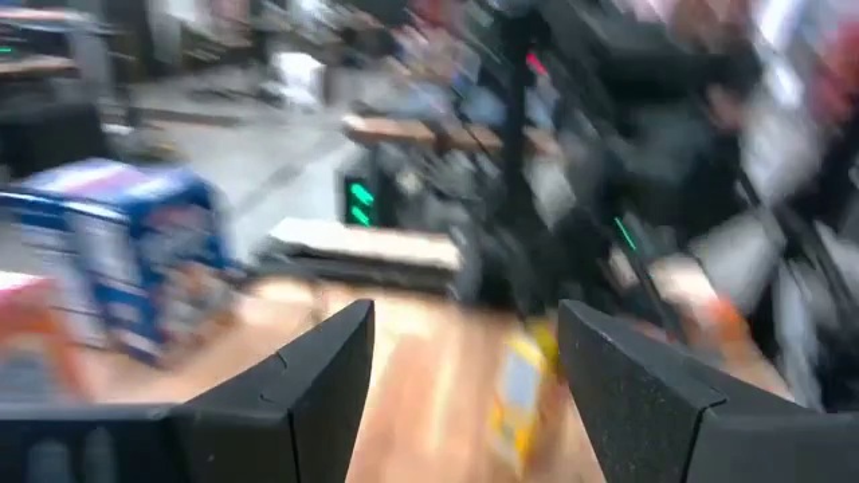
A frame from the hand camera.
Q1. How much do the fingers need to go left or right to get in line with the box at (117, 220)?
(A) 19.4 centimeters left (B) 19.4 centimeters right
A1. (A) 19.4 centimeters left

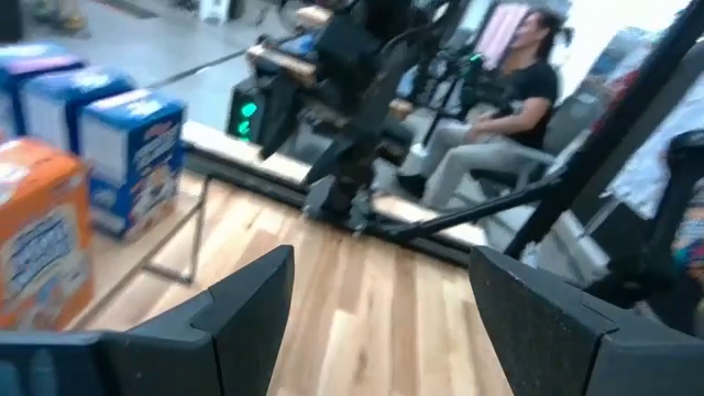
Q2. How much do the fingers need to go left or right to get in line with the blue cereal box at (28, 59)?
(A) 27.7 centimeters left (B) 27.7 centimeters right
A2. (A) 27.7 centimeters left

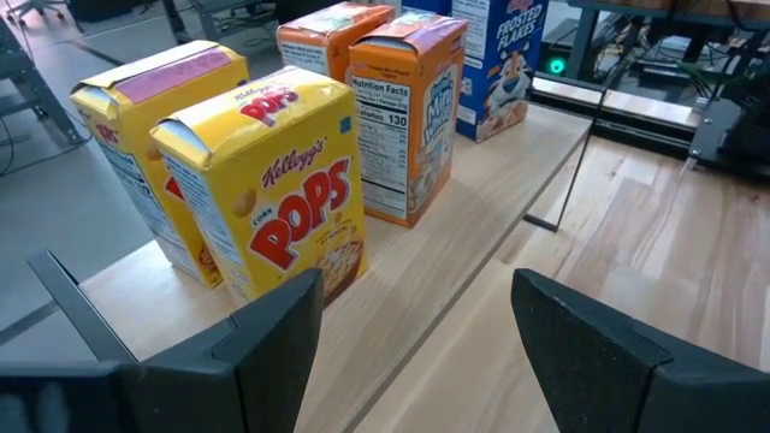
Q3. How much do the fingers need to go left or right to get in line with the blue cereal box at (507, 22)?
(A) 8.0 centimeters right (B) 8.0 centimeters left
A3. (A) 8.0 centimeters right

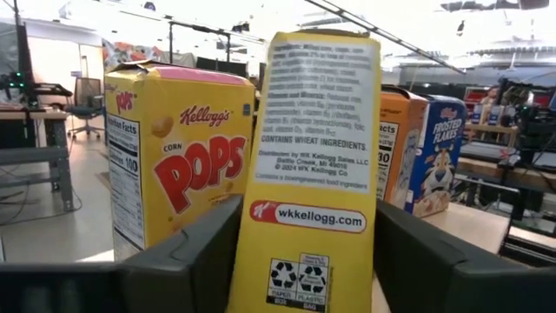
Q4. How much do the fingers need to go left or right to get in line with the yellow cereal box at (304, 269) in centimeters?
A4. 0.3 centimeters left.

